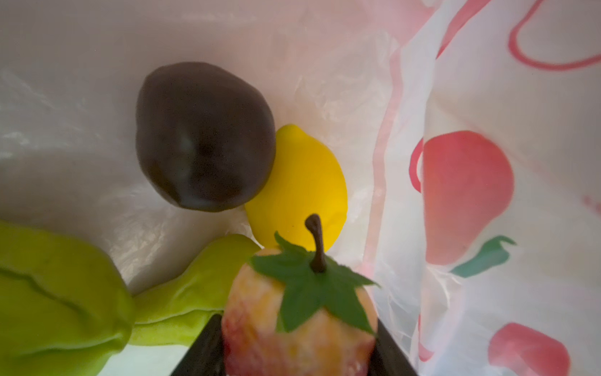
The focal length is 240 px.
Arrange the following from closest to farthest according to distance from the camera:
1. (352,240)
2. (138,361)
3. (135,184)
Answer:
(135,184), (138,361), (352,240)

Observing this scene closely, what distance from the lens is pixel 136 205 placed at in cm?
11.8

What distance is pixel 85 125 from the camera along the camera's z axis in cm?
9.6

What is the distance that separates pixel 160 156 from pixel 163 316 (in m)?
0.08

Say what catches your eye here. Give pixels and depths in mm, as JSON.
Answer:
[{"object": "pink-and-yellow fruit", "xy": [298, 353], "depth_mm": 68}, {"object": "dark purple fruit", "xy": [205, 137], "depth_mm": 84}, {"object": "lemon", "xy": [306, 189], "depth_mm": 130}]

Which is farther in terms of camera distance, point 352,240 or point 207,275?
point 352,240

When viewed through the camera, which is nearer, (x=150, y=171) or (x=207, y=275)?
(x=150, y=171)

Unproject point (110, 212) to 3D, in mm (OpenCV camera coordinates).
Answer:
(-90, 11, 112)

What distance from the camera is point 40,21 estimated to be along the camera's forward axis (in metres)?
0.08

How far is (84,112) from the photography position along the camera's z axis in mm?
95

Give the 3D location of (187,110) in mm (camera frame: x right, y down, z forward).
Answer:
(-39, -25, 83)

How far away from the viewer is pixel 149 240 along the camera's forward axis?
0.13 metres

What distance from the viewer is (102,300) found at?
8.7cm

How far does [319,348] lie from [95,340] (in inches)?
3.06

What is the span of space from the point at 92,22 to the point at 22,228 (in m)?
0.07

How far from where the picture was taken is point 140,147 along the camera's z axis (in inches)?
3.42

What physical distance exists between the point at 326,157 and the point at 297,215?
0.117ft

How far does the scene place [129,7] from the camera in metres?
0.09
